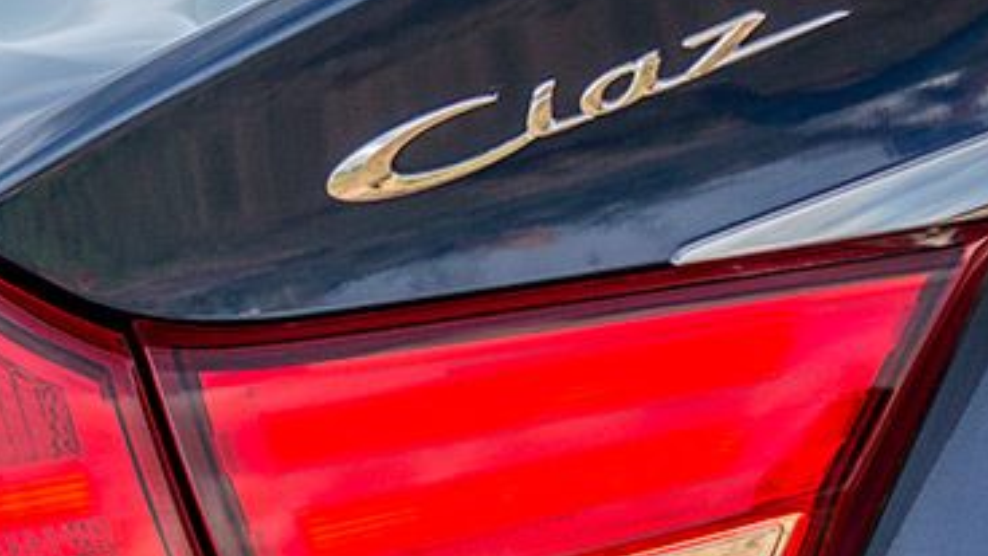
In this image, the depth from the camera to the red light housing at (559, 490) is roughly 4.2 ft.
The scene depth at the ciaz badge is 4.2 ft.
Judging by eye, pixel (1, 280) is 4.3 ft from the camera.
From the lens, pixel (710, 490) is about 4.2 ft away.
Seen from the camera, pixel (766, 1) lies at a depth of 4.1 ft.
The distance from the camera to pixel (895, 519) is 4.2 ft.
